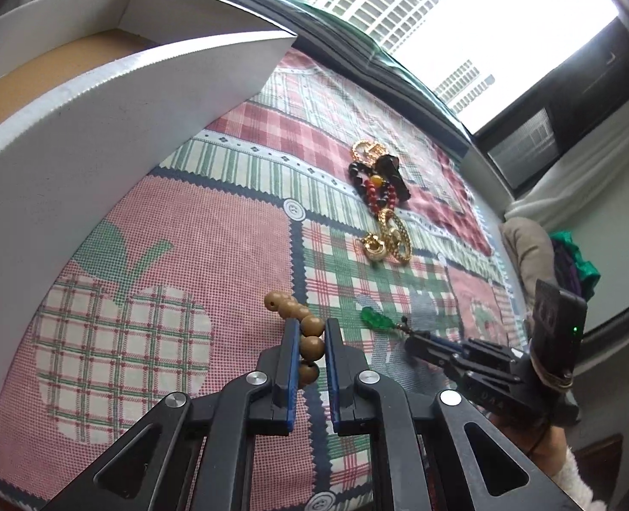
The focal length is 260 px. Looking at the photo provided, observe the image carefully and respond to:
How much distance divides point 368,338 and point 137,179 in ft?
0.73

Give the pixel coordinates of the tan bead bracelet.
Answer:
(307, 330)

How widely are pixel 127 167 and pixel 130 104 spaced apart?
52 millimetres

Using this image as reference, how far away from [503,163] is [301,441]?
1520mm

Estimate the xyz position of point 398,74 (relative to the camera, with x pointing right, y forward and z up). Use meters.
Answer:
(0.231, 0.575, 0.495)

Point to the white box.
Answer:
[97,116]

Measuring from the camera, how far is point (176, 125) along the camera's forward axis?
159 mm

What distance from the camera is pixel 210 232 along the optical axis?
175 millimetres

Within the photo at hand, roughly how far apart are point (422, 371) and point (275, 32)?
382 mm

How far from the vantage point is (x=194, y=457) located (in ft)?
0.19

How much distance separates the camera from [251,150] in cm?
24.2

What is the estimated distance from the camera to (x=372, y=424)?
2.71 inches

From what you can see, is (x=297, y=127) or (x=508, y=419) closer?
(x=508, y=419)

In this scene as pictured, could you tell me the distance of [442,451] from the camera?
54mm

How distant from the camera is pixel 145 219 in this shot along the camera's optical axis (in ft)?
0.49

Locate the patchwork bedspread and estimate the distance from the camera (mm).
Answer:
(148,249), 143 mm

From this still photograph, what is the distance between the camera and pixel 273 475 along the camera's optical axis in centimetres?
11.3

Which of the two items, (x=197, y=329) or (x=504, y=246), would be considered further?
(x=504, y=246)

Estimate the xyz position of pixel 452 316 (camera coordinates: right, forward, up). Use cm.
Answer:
(18.3, 31.1, -8.0)
